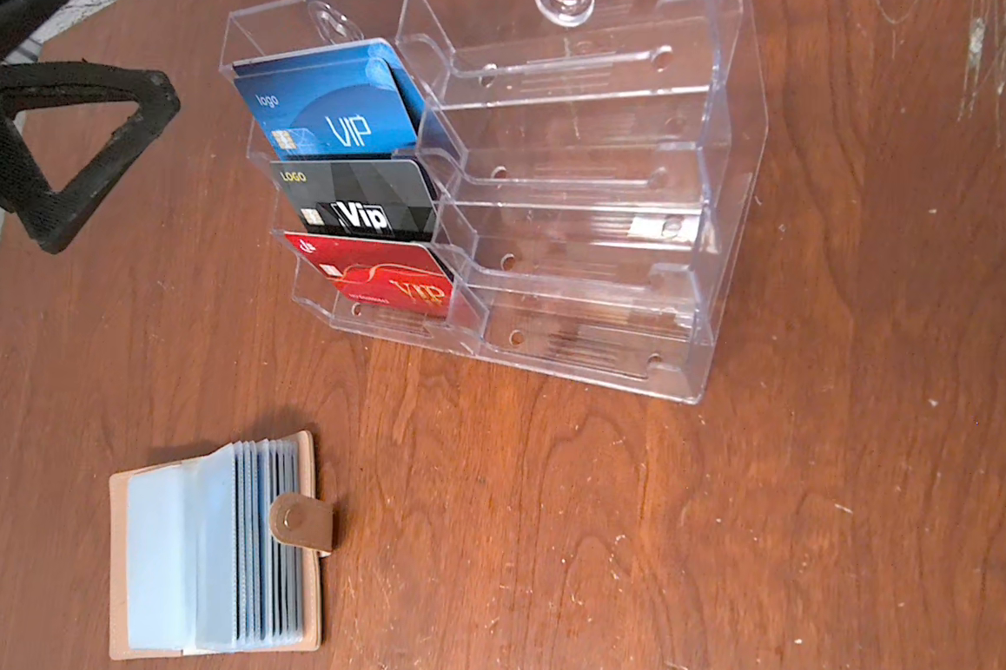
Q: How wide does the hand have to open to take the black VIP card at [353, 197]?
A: 33mm
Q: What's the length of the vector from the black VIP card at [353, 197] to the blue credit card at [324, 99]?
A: 36mm
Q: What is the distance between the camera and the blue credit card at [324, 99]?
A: 222mm
